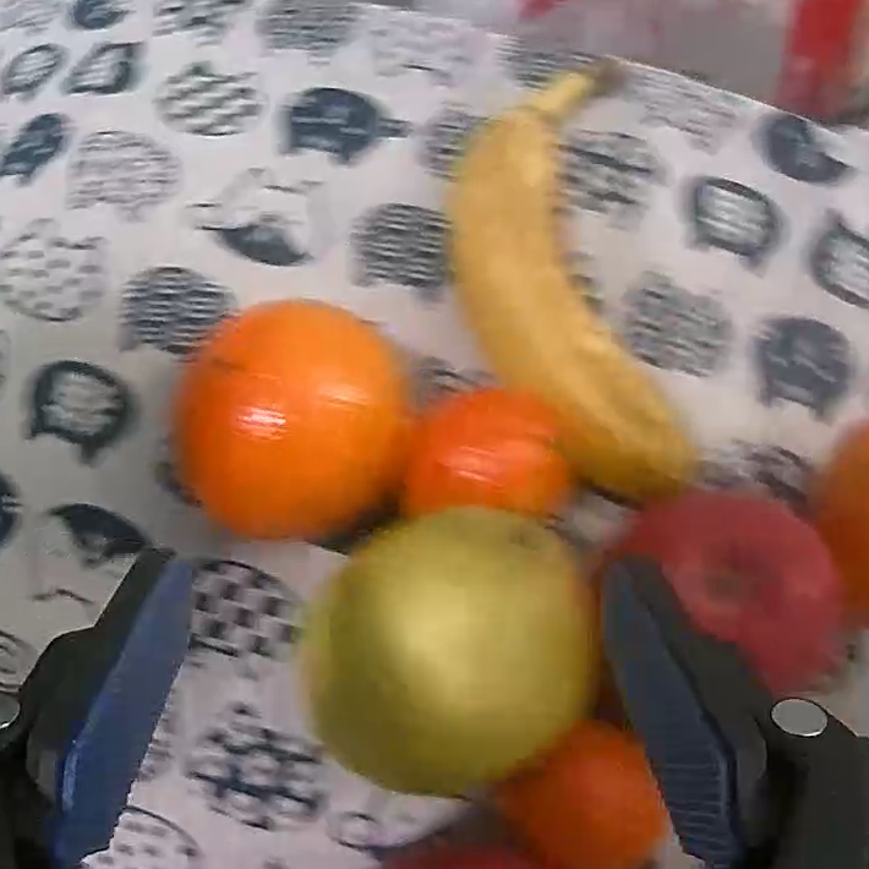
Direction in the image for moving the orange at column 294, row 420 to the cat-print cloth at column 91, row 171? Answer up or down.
Up.
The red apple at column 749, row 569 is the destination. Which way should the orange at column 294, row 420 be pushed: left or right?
Right.
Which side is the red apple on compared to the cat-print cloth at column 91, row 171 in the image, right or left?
Right.
